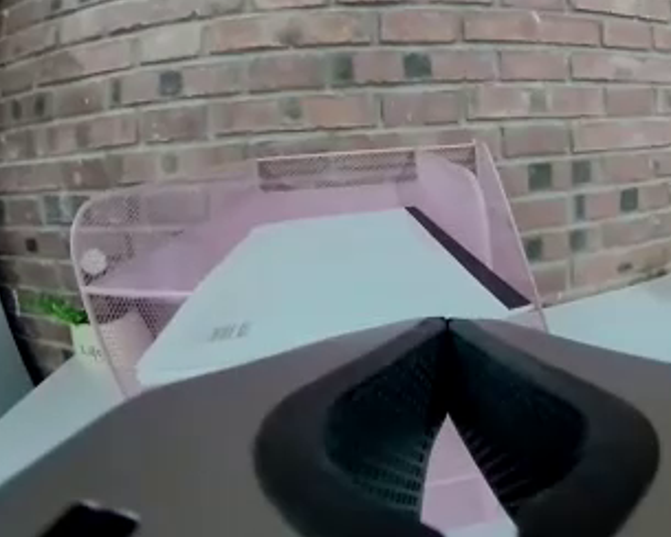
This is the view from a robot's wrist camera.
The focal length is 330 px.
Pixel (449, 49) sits 37.0 centimeters from the camera.
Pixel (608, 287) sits 48.2 centimeters from the camera.
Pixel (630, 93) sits 34.2 centimeters from the camera.
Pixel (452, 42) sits 36.6 centimeters from the camera.
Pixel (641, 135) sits 36.6 centimeters from the camera.
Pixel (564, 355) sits 7.4 centimeters from the camera.
